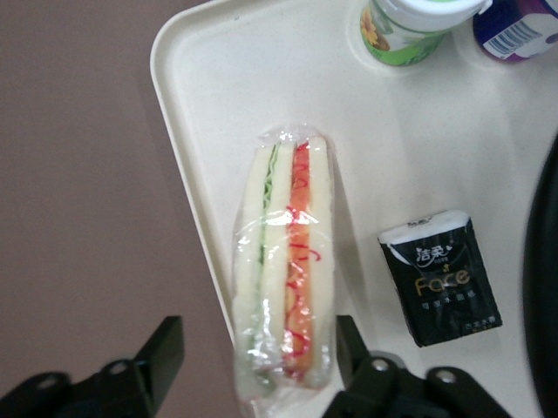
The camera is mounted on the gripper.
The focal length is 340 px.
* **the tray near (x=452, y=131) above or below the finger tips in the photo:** Above
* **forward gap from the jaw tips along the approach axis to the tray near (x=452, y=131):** 7 cm
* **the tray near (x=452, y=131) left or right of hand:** Right
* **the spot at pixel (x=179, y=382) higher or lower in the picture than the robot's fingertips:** Lower
